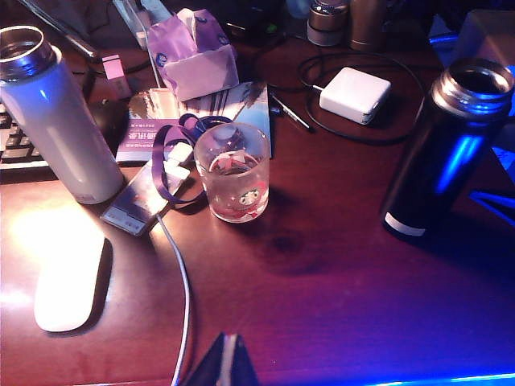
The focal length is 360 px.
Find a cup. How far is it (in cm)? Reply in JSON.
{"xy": [231, 152], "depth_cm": 38.7}
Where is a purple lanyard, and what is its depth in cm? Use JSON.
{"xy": [191, 126], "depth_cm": 50.2}
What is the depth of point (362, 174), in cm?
47.0
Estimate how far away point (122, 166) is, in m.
0.483
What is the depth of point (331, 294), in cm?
37.6
